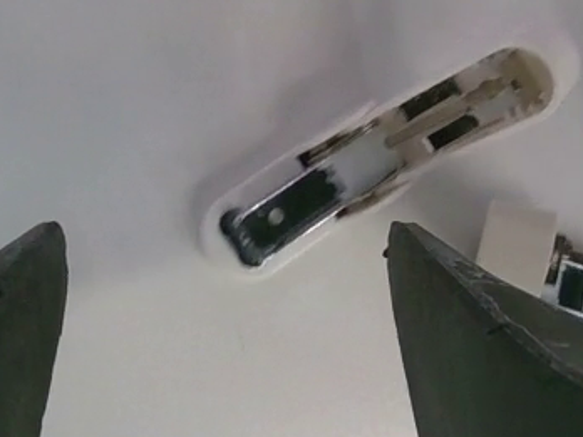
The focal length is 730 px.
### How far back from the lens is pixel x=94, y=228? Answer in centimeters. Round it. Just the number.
21

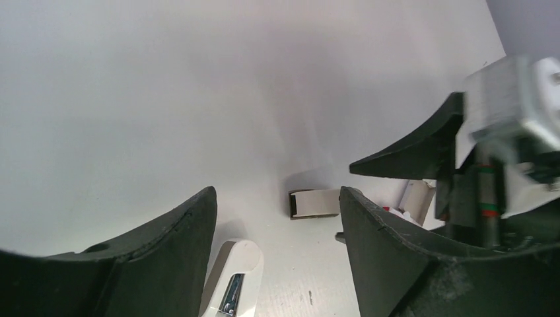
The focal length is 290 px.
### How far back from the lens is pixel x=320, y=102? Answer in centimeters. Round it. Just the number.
33

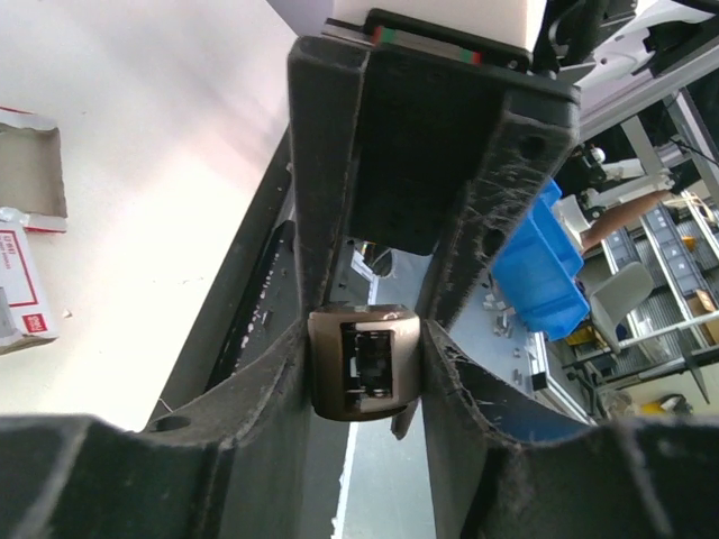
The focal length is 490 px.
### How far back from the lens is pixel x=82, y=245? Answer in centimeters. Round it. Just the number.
30

